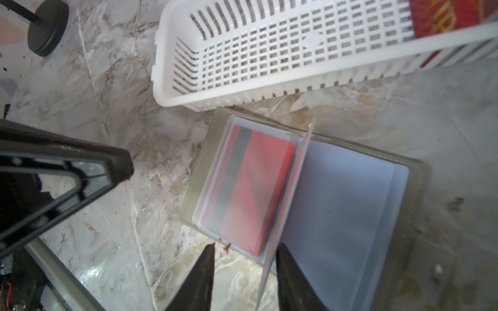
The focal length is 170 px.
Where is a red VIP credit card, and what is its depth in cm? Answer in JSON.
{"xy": [241, 207], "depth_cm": 14.1}
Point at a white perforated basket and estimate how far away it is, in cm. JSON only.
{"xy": [241, 51], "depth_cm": 17.6}
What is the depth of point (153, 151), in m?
0.202
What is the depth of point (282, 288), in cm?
8.2
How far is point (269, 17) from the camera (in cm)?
16.8
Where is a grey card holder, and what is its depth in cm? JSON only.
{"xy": [348, 238], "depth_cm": 11.9}
